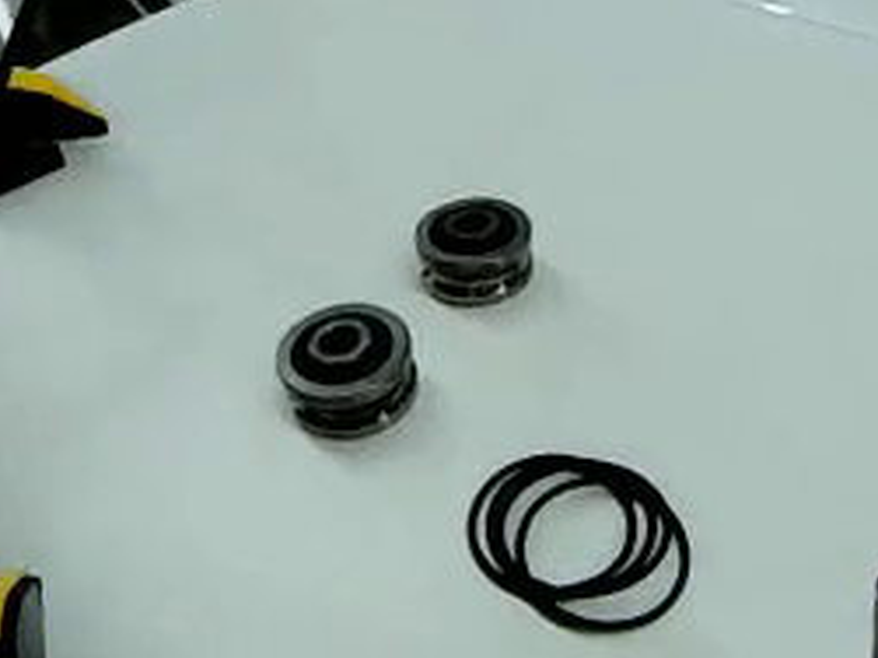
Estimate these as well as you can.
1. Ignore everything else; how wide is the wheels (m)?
about 0.038 m
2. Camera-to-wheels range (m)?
about 0.208 m
